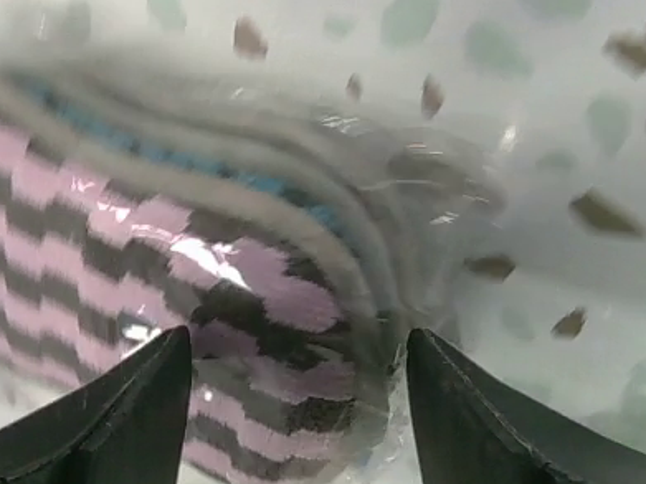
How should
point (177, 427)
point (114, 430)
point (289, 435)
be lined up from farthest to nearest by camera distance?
point (289, 435) > point (177, 427) > point (114, 430)

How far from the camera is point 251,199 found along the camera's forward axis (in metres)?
0.145

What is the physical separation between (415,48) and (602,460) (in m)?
0.107

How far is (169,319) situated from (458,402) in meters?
0.076

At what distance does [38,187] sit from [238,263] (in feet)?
0.179

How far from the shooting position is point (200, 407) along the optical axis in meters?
0.160

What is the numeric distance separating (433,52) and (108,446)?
11.3 cm

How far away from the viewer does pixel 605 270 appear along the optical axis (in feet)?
0.519

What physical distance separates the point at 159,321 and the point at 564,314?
10.2cm

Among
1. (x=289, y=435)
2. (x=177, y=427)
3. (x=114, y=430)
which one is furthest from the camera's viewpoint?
(x=289, y=435)

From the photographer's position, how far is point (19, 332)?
17.6 centimetres

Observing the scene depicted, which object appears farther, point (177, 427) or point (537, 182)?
point (537, 182)

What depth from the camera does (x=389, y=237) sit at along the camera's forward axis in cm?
17.9

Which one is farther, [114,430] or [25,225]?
[25,225]

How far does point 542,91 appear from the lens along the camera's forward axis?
14.7cm

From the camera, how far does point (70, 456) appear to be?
77 mm

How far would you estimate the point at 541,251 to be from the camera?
0.535 feet

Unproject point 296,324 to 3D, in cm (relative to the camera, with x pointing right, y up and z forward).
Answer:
(-0.6, -1.8, 14.3)

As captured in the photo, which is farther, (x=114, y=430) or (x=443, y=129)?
(x=443, y=129)

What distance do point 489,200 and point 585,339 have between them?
44 millimetres

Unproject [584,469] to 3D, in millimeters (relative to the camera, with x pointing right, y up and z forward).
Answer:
(29, -26, 72)

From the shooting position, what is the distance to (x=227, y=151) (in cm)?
15.6

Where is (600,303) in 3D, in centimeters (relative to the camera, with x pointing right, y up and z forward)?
(6.9, -1.5, 16.2)
